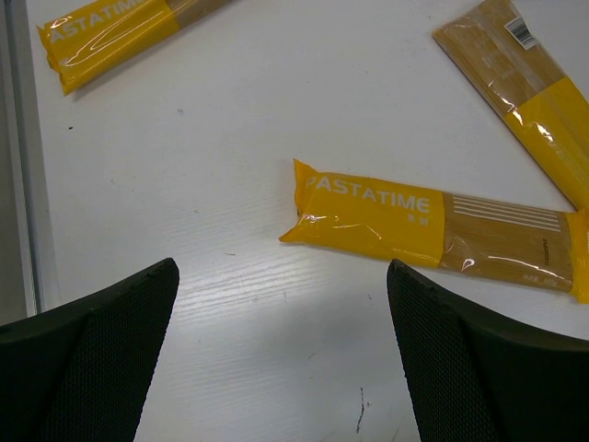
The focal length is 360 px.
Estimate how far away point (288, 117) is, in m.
0.395
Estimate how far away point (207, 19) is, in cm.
41.8
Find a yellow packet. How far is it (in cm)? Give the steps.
Pixel: (371, 216)
Edge pixels: (434, 267), (448, 193)
Span in the image = √((448 - 434)² + (267 - 193)²) = 75 px
Real span ≈ 7.7 cm
Depth = focal length × real span / span in the image = 360 × 7.7 / 75 = 37.0 cm
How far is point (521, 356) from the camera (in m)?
0.059
